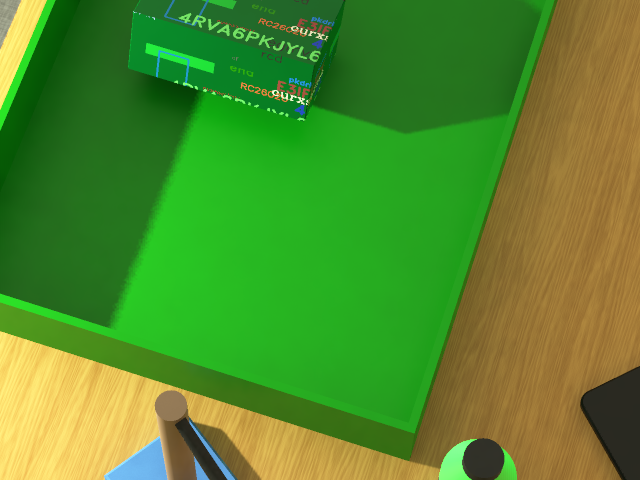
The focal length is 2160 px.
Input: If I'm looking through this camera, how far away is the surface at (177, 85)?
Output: 6.0 feet
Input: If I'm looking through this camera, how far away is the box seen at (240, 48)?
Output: 5.8 feet
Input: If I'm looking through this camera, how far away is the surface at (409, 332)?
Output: 5.8 feet
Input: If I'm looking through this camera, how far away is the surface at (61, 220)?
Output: 5.9 feet
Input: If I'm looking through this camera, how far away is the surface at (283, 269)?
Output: 5.8 feet
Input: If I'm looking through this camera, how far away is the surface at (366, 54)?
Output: 6.1 feet
